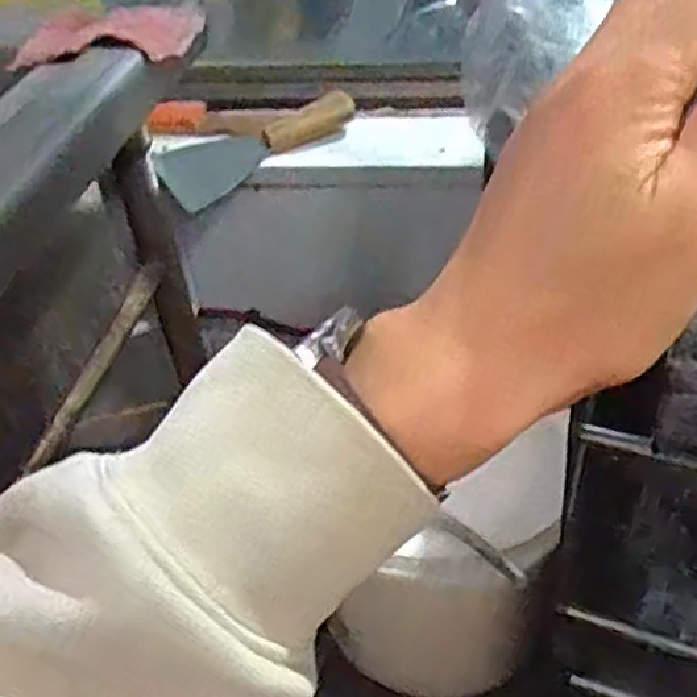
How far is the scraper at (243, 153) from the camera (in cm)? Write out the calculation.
Opposite edges: (163, 187), (356, 108)
Physical span ≈ 21.6 cm
Apparent span = sqrt((356 - 163)^2 + (187 - 108)^2) = 209 px
Focal length ≈ 820 px
Depth = focal length * physical span / apparent span = 820 * 21.6 / 209 = 84.7 cm
